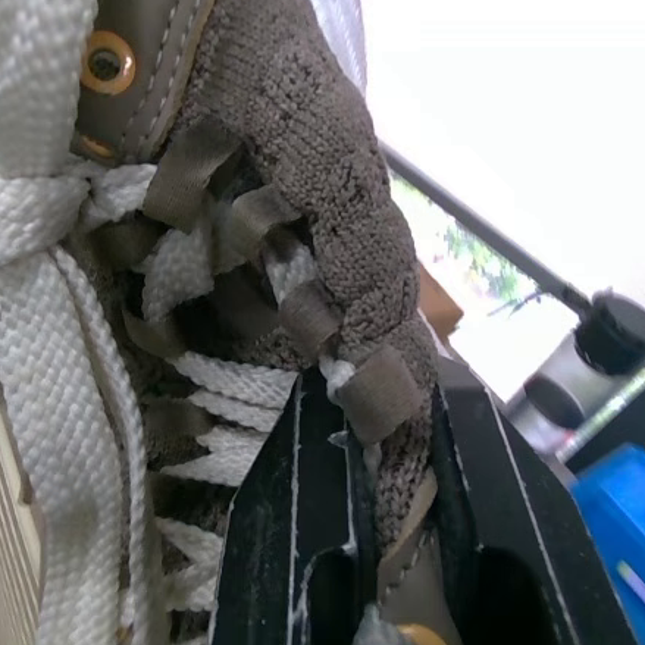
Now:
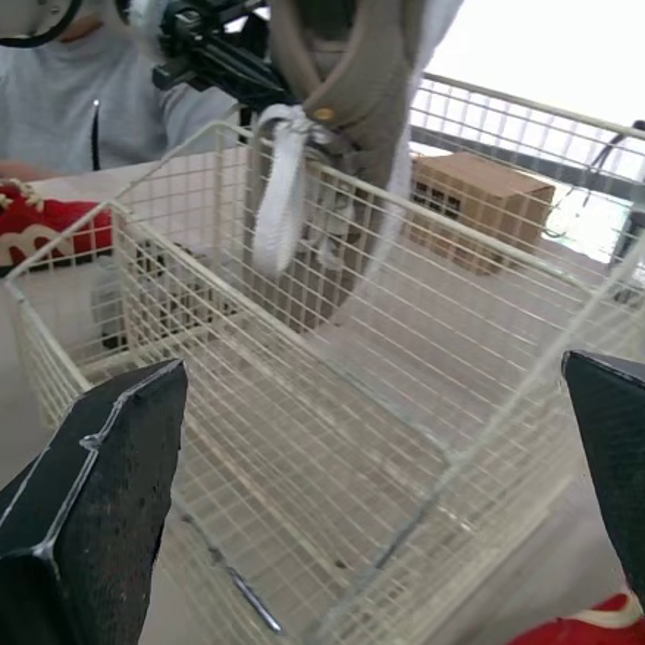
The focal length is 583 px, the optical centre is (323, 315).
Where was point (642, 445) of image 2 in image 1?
on the gripper
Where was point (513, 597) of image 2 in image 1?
out of view
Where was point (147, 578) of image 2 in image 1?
on the gripper
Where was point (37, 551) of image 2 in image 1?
on the gripper
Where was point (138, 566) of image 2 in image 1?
on the gripper
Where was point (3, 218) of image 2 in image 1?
out of view
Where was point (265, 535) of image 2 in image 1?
out of view
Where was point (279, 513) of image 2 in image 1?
out of view
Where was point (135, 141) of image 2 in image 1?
hidden
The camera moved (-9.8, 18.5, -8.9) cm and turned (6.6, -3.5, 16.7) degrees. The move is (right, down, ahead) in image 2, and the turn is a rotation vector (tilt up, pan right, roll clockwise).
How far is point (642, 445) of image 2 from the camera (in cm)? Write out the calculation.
Match in image 1: it moves with the camera, so can't triangulate
Depth by eye ≈ 7.6 cm
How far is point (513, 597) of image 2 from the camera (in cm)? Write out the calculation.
Match in image 1: out of view, so can't triangulate
Depth by eye ≈ 28.3 cm
